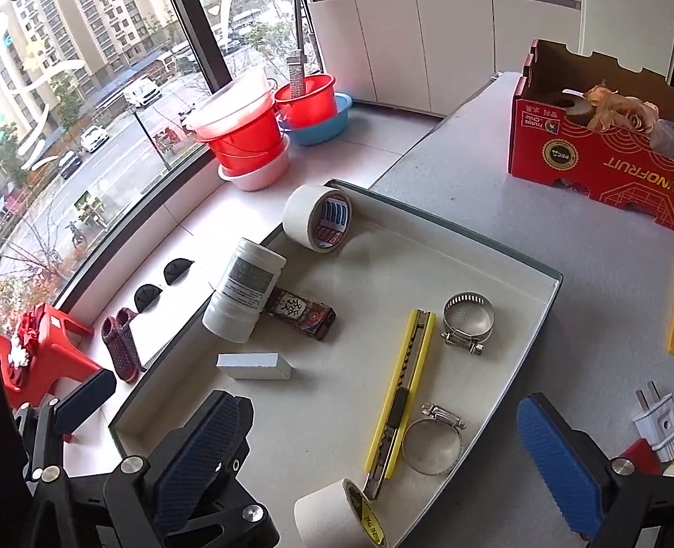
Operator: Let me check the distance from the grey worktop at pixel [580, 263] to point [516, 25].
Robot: about 97.7 centimeters
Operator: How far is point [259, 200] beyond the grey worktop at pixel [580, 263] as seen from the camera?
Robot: about 107.9 centimeters
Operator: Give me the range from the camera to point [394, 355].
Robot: about 21.2 centimeters
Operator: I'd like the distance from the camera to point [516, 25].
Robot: about 71.5 centimeters
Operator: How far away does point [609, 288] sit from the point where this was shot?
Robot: about 19.5 centimeters
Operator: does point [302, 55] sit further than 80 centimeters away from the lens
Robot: yep
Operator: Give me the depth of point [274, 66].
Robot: about 140.4 centimeters
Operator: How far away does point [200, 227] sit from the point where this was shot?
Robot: about 131.1 centimeters
